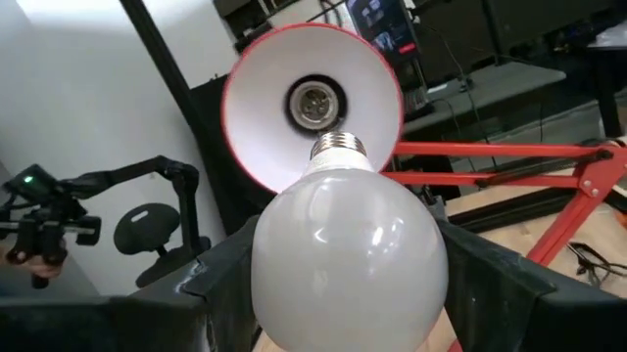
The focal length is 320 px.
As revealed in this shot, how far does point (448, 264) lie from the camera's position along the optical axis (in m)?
0.087

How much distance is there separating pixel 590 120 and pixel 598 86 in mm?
652

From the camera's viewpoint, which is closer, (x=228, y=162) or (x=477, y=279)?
(x=477, y=279)

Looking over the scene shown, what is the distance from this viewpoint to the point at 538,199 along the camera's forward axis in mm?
682

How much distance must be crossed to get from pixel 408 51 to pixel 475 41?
1.333ft

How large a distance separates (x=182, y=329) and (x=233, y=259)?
0.077 ft

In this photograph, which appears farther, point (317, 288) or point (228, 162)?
point (228, 162)

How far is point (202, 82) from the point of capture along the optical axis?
3606mm

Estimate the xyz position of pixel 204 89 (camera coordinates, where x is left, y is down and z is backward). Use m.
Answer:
(1.225, -0.934, -3.347)

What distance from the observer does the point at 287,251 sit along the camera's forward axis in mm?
80

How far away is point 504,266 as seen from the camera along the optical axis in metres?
0.069

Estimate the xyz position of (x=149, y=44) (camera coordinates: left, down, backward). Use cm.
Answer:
(37.6, -29.3, -69.2)

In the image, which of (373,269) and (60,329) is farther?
(373,269)

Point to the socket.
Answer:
[313,103]

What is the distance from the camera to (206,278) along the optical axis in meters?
0.065

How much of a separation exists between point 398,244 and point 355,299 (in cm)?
1.7

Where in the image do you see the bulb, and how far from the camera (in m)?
(349, 259), 0.077 m

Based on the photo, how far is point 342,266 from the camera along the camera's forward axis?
0.077m

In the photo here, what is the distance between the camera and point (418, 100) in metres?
1.118
